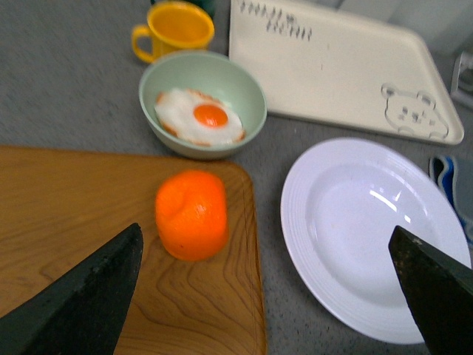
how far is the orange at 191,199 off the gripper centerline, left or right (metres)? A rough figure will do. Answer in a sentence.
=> The TCP must translate sideways to align with the orange at 191,199, by 0.04 metres to the left.
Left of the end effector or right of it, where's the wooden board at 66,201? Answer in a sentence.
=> Relative to my fingers, the wooden board at 66,201 is on my left.
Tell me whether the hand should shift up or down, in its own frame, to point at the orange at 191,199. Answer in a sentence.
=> In the gripper's own frame, the vertical direction toward the orange at 191,199 is down.
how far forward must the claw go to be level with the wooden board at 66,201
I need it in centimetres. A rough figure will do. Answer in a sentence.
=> The along-axis distance from the fingertips to the wooden board at 66,201 works out to 14 centimetres.
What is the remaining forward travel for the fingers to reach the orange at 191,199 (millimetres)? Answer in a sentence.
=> The fingertips would draw level with the orange at 191,199 after a forward move of 108 millimetres.
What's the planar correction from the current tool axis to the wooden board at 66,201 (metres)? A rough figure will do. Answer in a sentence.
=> To line the gripper up with the wooden board at 66,201 in its own frame, it should move 0.16 metres to the left and 0.08 metres down.
